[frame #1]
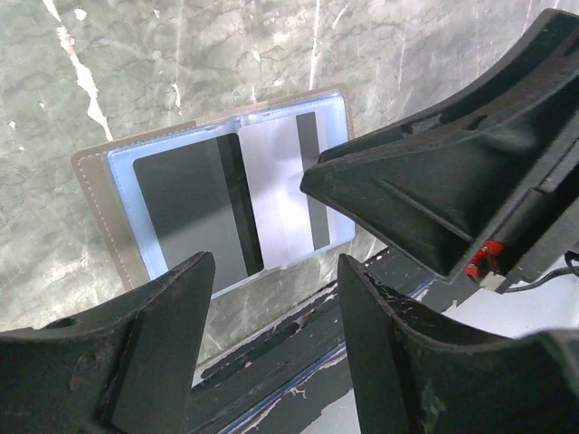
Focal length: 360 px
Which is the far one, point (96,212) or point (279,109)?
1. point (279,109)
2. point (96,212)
1. point (279,109)
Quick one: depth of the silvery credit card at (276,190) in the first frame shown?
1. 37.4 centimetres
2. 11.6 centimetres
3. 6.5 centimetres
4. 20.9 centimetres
4. 20.9 centimetres
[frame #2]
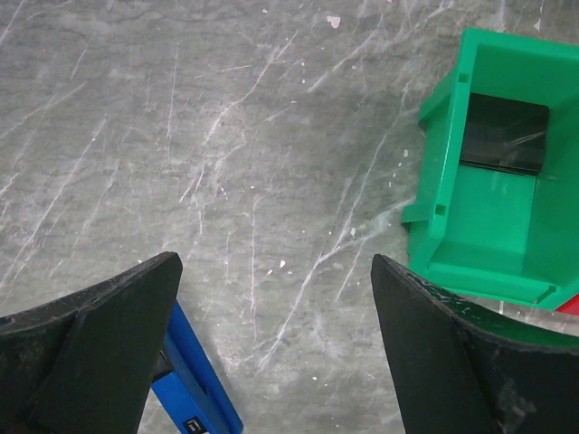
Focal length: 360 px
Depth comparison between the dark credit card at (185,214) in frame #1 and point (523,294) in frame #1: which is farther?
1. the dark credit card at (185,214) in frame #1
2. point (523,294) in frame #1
2. point (523,294) in frame #1
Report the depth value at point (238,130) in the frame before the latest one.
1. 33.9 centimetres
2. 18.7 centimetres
2. 18.7 centimetres
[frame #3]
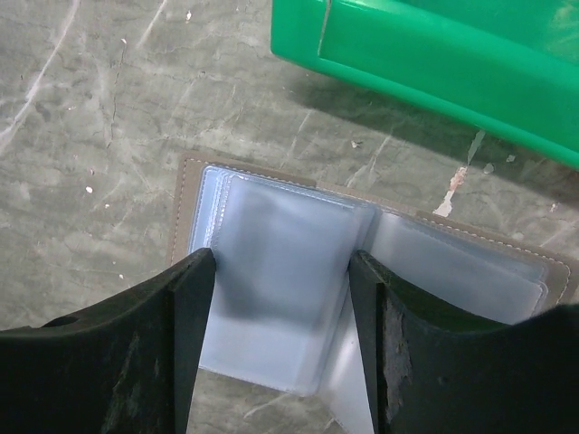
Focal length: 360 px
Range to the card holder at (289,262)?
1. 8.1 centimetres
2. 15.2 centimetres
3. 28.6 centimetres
2. 15.2 centimetres
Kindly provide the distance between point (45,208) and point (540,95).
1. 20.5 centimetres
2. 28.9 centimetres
1. 20.5 centimetres
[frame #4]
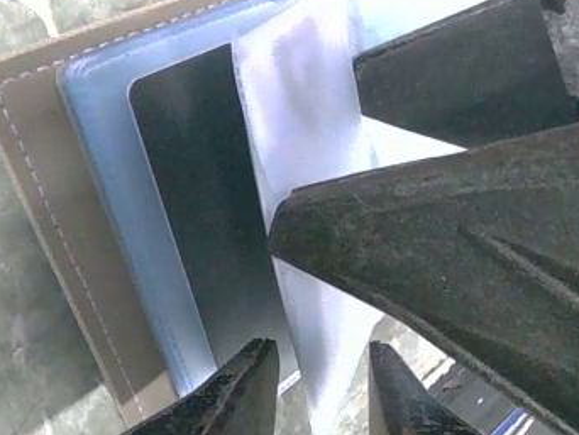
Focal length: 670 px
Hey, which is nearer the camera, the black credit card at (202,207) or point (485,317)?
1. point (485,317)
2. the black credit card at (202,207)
1. point (485,317)
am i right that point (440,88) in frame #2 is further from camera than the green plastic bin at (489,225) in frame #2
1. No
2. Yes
1. No
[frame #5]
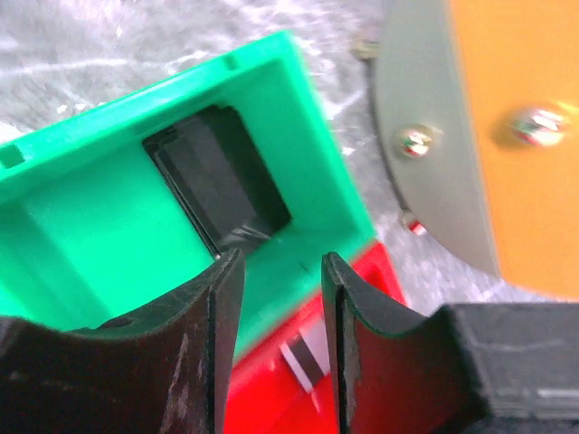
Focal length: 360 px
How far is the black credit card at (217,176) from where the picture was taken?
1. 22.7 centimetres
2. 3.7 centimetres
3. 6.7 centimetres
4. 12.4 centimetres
1. 22.7 centimetres
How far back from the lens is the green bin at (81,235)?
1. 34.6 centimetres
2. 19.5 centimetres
2. 19.5 centimetres
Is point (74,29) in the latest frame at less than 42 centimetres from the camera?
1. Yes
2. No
1. Yes
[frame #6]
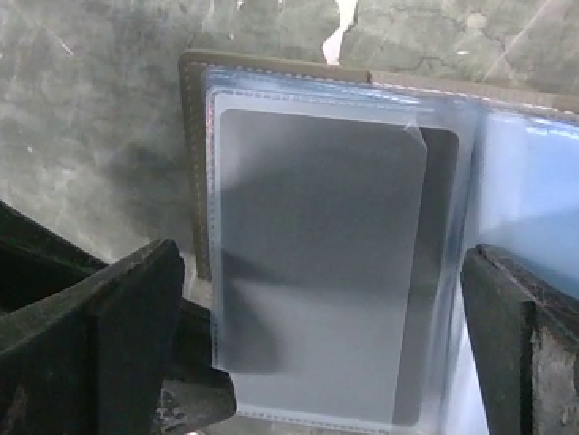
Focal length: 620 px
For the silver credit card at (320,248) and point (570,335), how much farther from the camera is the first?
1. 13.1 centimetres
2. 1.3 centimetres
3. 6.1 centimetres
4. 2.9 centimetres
3. 6.1 centimetres
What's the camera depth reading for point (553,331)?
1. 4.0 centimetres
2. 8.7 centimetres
2. 8.7 centimetres
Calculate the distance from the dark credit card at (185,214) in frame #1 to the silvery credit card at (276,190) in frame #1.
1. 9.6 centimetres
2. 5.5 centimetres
2. 5.5 centimetres
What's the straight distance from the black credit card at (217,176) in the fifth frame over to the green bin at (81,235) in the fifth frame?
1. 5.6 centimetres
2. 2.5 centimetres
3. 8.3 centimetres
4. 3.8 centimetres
3. 8.3 centimetres
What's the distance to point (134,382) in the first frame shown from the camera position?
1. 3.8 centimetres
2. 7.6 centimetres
2. 7.6 centimetres
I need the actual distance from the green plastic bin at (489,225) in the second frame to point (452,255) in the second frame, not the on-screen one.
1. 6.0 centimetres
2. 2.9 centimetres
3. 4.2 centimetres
3. 4.2 centimetres
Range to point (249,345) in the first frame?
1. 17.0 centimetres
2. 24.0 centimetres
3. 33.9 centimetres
2. 24.0 centimetres
